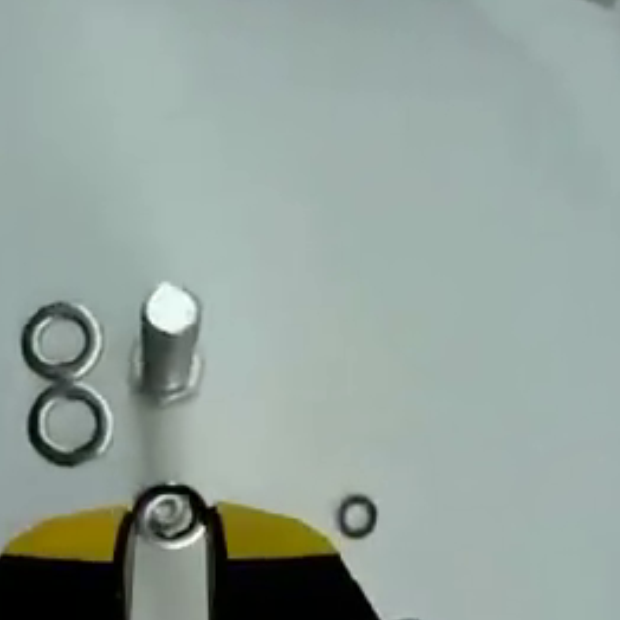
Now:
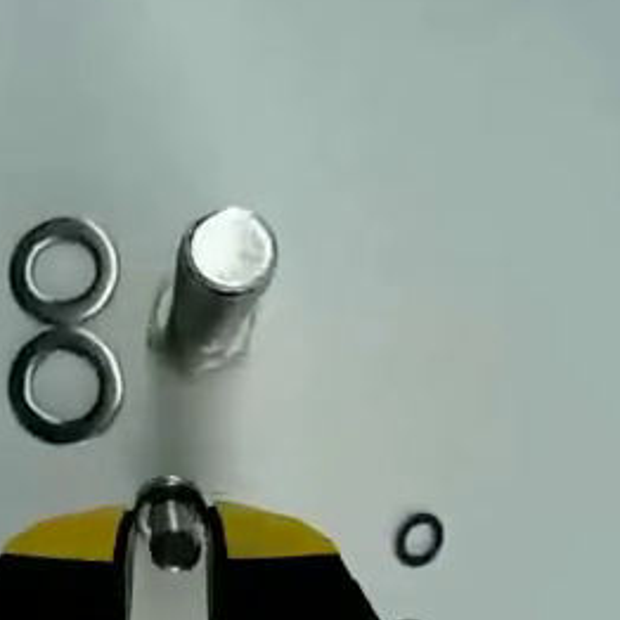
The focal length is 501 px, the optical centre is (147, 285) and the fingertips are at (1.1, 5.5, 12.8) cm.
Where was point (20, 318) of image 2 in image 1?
[32, 379]
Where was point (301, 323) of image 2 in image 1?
[241, 359]
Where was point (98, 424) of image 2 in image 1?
[98, 449]
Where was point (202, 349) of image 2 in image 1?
[167, 385]
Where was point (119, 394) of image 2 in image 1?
[111, 426]
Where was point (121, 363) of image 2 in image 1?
[111, 403]
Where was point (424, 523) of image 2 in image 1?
[360, 503]
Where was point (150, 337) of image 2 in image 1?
[130, 383]
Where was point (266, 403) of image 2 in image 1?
[220, 419]
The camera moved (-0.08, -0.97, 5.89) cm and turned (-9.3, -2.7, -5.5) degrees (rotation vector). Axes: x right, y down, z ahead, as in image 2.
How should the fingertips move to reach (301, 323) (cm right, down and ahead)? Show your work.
In image 1: (241, 359)
Lens distortion: too large to triangulate
Depth ≈ 15.8 cm
Right of the camera = (x - centre x) * depth / focal length = (301 - 147) * 15.8 / 501 = 4.9 cm
Down from the camera = (y - centre y) * depth / focal length = (323 - 285) * 15.8 / 501 = 1.2 cm
From the fingertips = (right, down, depth) - fingertips = (4.9, 1.2, 15.8) - (1.1, 5.5, 12.8) = (3.8, -4.3, 3.0) cm
If I closed now, would that point be between the fingertips? no
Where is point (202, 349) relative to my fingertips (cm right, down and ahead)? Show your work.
In image 1: (167, 385)
Lens distortion: small
Without the rotation = (167, 385) rotated by (9.3, 2.7, 5.5) degrees = (184, 305)
Shift in y = 305 - 349 = -44 px
Pixels from centre = 305 - 285 = 20 px
Depth = (focal length * move down - pixels from centre * move ahead) / shift = (501 * (-0.97) - 20 * 5.89) / (-44) = (-485.97 - 117.8) / (-44) = -603.77 / (-44) = 13.7 cm
Right of the camera = (x - centre x) * depth / focal length = (202 - 147) * 13.7 / 501 = 1.5 cm
Down from the camera = (y - centre y) * depth / focal length = (349 - 285) * 13.7 / 501 = 1.8 cm
From the fingertips = (right, down, depth) - fingertips = (1.5, 1.8, 13.7) - (1.1, 5.5, 12.8) = (0.4, -3.7, 0.9) cm
If I closed now, would that point be between the fingertips? no
